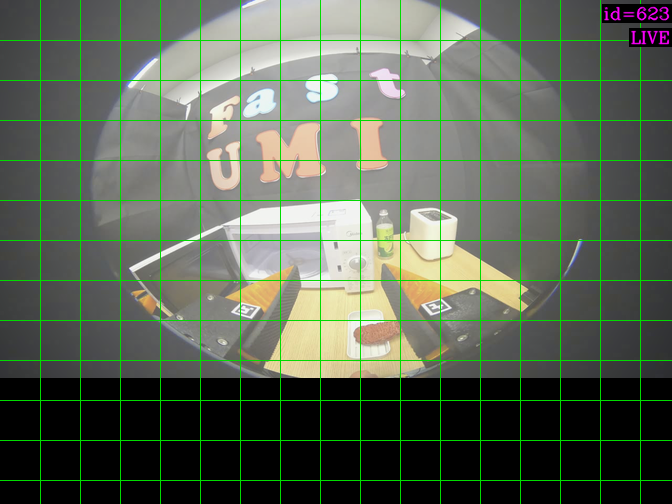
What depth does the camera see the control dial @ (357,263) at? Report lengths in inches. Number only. 13.6
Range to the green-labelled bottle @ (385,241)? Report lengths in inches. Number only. 21.9
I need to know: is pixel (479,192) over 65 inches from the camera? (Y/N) N
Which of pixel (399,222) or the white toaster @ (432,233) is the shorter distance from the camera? white toaster @ (432,233)
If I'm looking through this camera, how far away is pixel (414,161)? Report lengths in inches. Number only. 30.9
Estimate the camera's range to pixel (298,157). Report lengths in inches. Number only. 31.8
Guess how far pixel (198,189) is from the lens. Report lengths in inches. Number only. 32.8
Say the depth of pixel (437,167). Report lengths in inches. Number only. 30.6
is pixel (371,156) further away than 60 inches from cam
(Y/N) N
